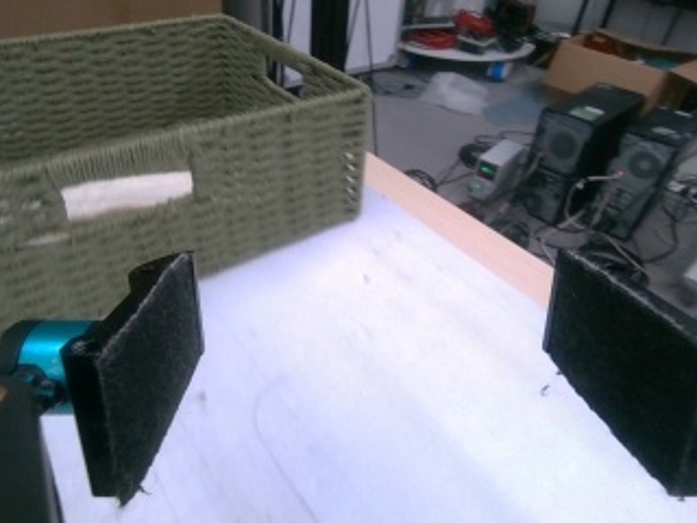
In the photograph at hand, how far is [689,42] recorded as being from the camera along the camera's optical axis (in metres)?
2.484

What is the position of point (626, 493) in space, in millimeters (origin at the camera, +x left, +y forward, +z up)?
(-151, 265, -127)

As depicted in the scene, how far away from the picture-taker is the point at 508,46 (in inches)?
108.91

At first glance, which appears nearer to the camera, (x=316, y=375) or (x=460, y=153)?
(x=316, y=375)

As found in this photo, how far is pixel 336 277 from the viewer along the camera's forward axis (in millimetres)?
379

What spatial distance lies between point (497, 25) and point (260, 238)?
9.752ft

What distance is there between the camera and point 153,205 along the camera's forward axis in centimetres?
30.7

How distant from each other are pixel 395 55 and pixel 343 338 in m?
2.431

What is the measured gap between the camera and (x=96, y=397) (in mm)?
63

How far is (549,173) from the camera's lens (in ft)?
5.075

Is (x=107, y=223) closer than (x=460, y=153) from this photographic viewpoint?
Yes

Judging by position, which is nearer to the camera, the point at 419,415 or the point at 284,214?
the point at 419,415

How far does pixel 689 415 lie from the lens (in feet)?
0.224

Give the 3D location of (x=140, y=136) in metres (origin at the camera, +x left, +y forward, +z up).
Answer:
(0.240, 0.532, 0.144)

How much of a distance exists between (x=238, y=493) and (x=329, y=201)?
0.793 feet

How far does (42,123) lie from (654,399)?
54.8 cm

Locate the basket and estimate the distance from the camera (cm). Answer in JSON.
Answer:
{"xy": [81, 120], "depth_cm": 48.2}

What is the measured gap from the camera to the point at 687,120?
151.9 centimetres
